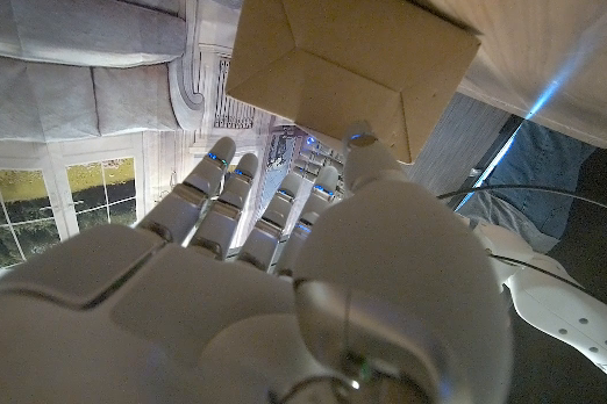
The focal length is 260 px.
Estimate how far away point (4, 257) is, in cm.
62.2
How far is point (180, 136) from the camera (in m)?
0.752
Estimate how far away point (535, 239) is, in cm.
100.6
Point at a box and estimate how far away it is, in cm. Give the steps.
Location: (344, 56)
Edges: (241, 14), (448, 103)
Size in the image = sqrt((448 - 241)**2 + (103 - 14)**2) = 225 px
Actual size ~ 14.5 cm
Depth = focal length * actual size / size in the image = 260 * 14.5 / 225 = 16.8 cm
